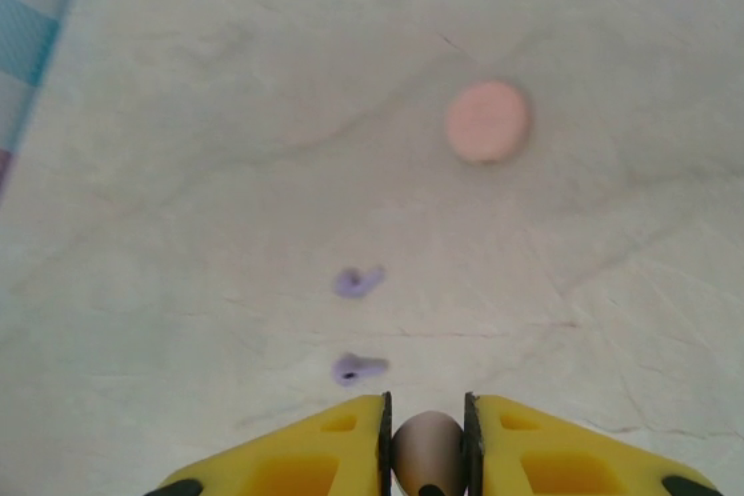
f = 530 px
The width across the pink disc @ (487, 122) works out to 5 centimetres.
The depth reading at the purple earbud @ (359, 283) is 33 centimetres.
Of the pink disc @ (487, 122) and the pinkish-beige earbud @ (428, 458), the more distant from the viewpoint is the pink disc.
